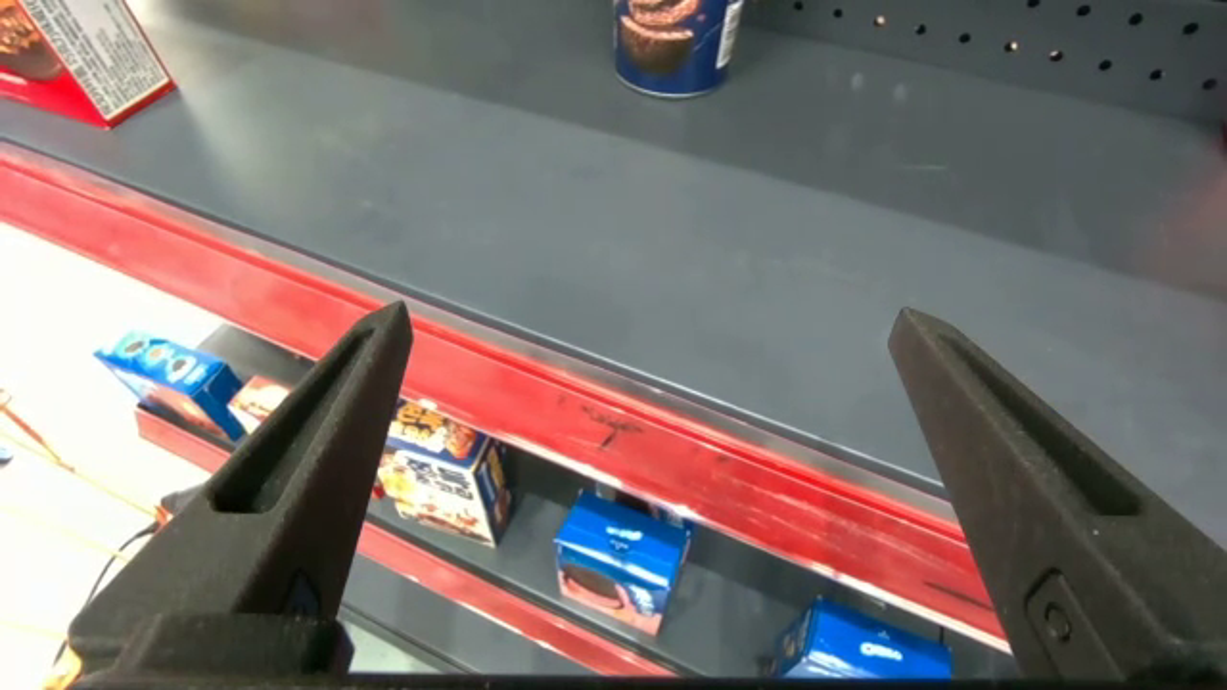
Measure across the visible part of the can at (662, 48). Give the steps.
True size ≈ 7.1 cm
Opposite edges: (614, 48), (731, 48)
Size in the image = 731 - 614 = 117 px
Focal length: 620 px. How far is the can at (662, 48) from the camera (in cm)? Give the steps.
Depth = focal length × true size / size in the image = 620 × 7.1 / 117 = 37.6 cm
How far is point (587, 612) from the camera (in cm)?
56.3
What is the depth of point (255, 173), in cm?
31.8
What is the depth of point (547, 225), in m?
0.303
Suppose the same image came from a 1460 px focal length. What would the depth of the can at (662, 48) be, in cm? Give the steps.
Depth = focal length × true size / size in the image = 1460 × 7.1 / 117 = 88.6 cm
